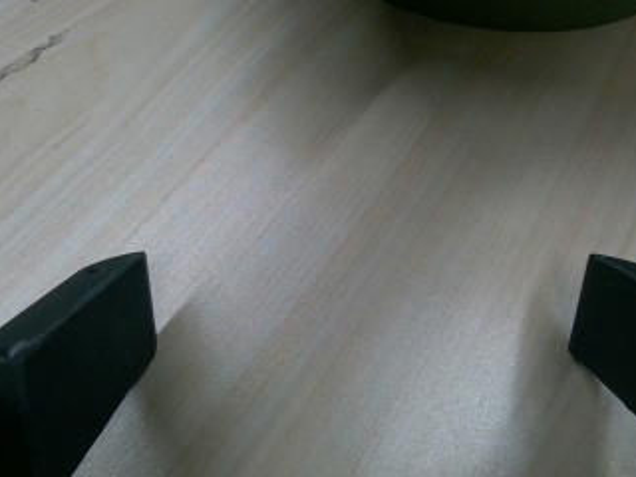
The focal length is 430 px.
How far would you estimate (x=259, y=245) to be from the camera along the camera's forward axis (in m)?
0.11

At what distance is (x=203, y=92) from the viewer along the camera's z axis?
132 mm

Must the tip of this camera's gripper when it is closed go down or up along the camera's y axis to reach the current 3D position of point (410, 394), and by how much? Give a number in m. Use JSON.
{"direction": "down", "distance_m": 0.026}

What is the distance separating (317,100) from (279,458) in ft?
0.32

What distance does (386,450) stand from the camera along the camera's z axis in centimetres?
8.7

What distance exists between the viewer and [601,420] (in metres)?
0.09

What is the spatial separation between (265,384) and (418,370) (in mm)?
34

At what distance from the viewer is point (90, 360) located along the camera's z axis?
2.53 inches

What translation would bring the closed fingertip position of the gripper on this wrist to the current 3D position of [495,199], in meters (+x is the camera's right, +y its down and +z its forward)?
(0.036, -0.018, 0.001)

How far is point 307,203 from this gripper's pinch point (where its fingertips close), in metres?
0.02

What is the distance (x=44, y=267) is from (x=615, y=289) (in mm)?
124

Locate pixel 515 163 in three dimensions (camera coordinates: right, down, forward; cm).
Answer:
(5.5, -2.1, 11.9)

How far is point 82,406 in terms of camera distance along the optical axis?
62 millimetres

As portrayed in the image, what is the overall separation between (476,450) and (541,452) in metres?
0.01

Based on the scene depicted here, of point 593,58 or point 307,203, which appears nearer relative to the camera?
point 307,203

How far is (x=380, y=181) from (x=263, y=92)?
0.154ft

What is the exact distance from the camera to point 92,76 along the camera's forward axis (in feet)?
0.45

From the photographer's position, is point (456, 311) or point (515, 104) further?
point (515, 104)

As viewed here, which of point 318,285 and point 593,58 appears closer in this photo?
point 318,285

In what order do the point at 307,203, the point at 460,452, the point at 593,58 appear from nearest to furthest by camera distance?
the point at 460,452
the point at 307,203
the point at 593,58

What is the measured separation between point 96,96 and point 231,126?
44 mm

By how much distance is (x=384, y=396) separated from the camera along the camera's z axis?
0.09 metres

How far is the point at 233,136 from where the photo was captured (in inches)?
4.89

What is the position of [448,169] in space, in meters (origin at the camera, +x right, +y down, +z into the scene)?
(0.036, -0.019, 0.118)

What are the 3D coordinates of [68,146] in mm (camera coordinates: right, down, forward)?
(-71, -26, 123)

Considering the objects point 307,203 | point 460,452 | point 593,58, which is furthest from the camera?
point 593,58

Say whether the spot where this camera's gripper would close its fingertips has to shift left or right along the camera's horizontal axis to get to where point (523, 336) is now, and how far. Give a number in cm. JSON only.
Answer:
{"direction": "right", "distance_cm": 3.6}
